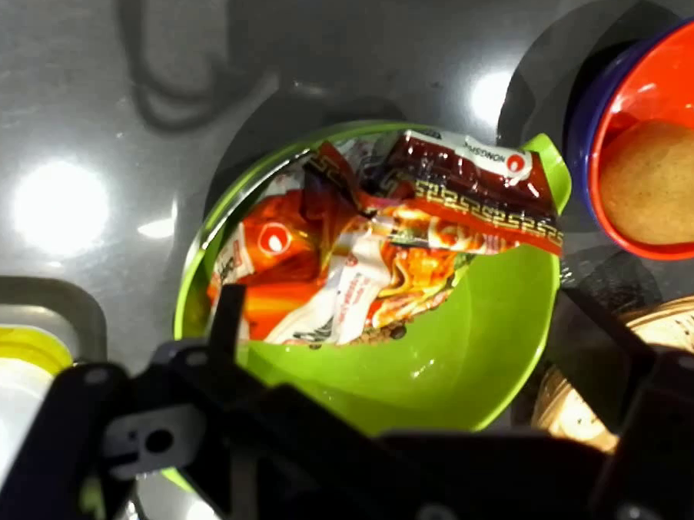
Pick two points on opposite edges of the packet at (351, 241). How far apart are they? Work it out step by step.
Real size ≈ 13.9 cm
Edge pixels: (214, 265), (553, 208)
Size in the image = √((553 − 214)² + (265 − 208)²) = 344 px
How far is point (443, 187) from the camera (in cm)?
20.5
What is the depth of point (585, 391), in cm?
14.2
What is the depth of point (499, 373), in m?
0.311
